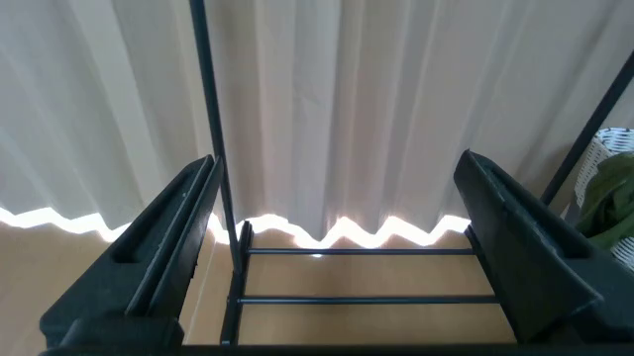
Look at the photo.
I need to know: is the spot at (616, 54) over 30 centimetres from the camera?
Yes.
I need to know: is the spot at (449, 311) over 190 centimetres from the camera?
No.
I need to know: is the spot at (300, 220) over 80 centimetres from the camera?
Yes.
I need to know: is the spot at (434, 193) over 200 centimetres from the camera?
No.
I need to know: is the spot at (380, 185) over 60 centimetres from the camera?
Yes.
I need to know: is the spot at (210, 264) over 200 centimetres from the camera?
No.
